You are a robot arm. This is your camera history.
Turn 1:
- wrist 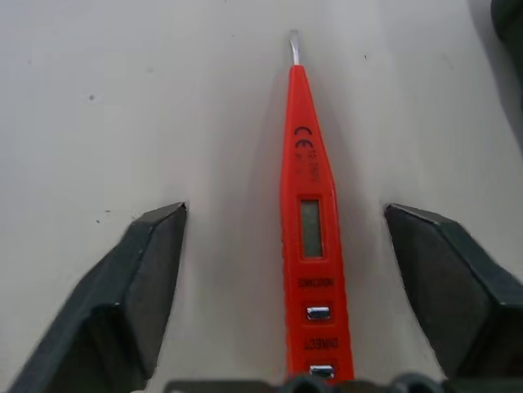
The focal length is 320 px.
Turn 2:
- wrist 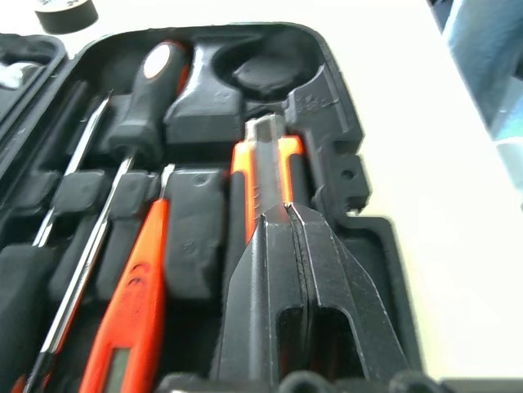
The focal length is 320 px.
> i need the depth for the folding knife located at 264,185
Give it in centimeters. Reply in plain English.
The folding knife located at 264,185 sits 14.2 cm from the camera.
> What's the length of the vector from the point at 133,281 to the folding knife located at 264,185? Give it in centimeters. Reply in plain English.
From the point at 133,281 to the folding knife located at 264,185 it is 6.7 cm.
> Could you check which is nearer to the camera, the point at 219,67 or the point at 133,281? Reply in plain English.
Checking the point at 219,67 against the point at 133,281, the one with less depth is the point at 133,281.
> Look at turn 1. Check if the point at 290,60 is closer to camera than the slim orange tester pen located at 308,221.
No.
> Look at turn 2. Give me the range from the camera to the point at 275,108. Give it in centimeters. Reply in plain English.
From the lens, the point at 275,108 is about 15.9 cm away.
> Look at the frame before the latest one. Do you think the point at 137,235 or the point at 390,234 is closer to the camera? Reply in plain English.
Of the point at 137,235 and the point at 390,234, the lower depth value goes to the point at 137,235.
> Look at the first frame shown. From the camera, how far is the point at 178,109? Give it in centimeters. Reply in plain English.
From the lens, the point at 178,109 is about 11.2 cm away.
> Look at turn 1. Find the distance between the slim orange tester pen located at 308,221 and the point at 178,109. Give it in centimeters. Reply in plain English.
The segment joining the slim orange tester pen located at 308,221 and the point at 178,109 has a length of 6.0 cm.
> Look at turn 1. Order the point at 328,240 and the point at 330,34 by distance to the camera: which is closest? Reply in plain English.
Of the two, the point at 328,240 and the point at 330,34, the one nearest the camera is the point at 328,240.
